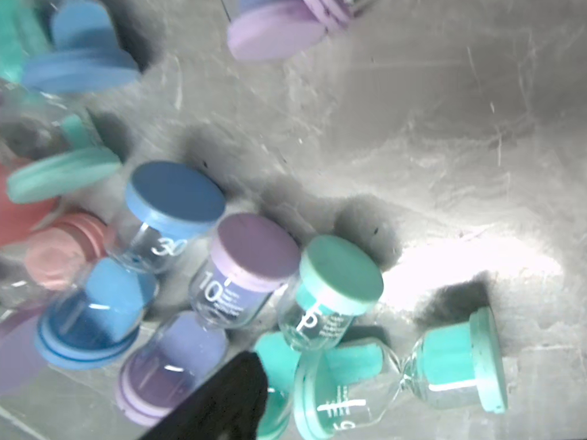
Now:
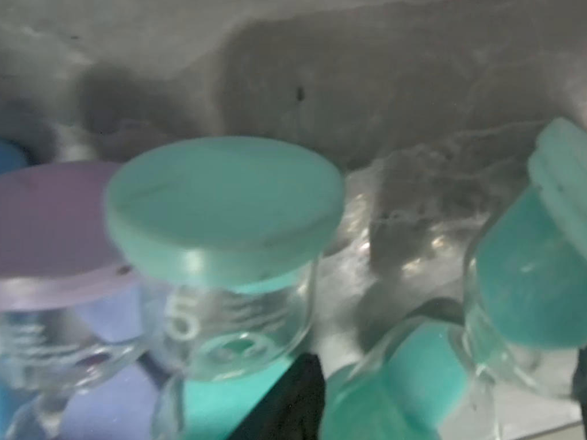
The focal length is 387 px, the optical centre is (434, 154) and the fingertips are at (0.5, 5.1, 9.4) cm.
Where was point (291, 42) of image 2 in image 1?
[382, 209]
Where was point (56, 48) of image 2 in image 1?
[271, 160]
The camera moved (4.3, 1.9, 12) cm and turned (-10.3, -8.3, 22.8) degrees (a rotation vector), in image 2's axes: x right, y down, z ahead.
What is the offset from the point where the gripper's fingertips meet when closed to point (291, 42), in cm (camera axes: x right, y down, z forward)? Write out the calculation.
Same point in image 1: (382, 209)
Lens distortion: small
Corrected for the turn = (382, 209) rotated by (10.3, 8.3, -22.8) degrees = (449, 145)
Disparity in x = 449 - 291 = 158 px
Pixels from centre = 449 - 434 = 15 px
Depth = (focal length × move right - pixels from centre × move ahead) / disparity = (387 × 4.3 - 15 × 12) / 158 = (1664.1 - 180) / 158 = 1484.1 / 158 = 9.4 cm
Right of the camera ≈ -3.5 cm
Down from the camera ≈ -2.5 cm
From the fingertips = (right, down, depth) - fingertips = (-3.5, -2.5, 9.4) - (0.5, 5.1, 9.4) = (-4.0, -7.6, 0.0) cm
Is that point where the fingertips would close? no
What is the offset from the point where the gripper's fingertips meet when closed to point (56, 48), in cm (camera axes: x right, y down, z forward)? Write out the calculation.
Same point in image 1: (271, 160)
Lens distortion: small
Corrected for the turn = (271, 160) rotated by (10.3, 8.3, -22.8) degrees = (333, 142)
Disparity in x = 333 - 56 = 277 px
Pixels from centre = 333 - 434 = -101 px
Depth = (focal length × move right - pixels from centre × move ahead) / disparity = (387 × 4.3 - (-101) × 12) / 277 = (1664.1 - (-1212)) / 277 = 2876.1 / 277 = 10.4 cm
Right of the camera ≈ -10.2 cm
Down from the camera ≈ -2.6 cm
From the fingertips = (right, down, depth) - fingertips = (-10.2, -2.6, 10.4) - (0.5, 5.1, 9.4) = (-10.7, -7.7, 1.0) cm
Is that point where the fingertips would close? no
